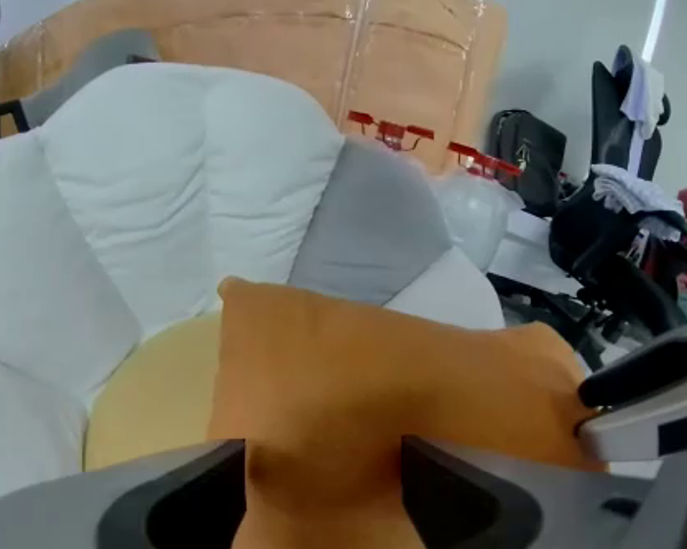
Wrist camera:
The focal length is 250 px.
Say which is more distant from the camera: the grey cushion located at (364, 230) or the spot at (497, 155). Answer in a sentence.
The spot at (497, 155) is the farther one.

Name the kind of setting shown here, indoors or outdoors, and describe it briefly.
Indoors, a cluttered room

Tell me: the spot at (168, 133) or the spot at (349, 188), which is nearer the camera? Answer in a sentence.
The spot at (168, 133) is nearer.

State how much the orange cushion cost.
I can't tell the orange cushion's price from a photo.

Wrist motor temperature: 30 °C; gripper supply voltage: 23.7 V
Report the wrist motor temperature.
The wrist motor temperature is 30 °C.

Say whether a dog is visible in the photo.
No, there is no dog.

